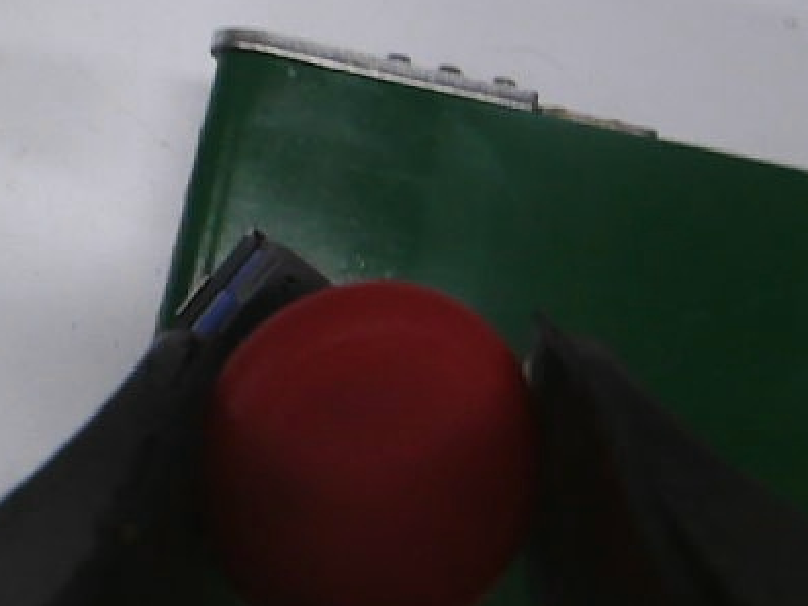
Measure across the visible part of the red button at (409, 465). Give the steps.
Physical size ≈ 3.6 cm
Opposite edges: (209, 465), (532, 465)
Size in the image = 532 - 209 = 323 px
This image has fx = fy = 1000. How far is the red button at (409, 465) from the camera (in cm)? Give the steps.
Depth = focal length · physical size / size in the image = 1000 · 3.6 / 323 = 11.1 cm
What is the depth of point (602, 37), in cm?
33.4
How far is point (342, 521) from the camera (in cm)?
10.6
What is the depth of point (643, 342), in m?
0.246
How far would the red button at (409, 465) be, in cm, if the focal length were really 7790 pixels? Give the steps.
Depth = focal length · physical size / size in the image = 7790 · 3.6 / 323 = 86.8 cm
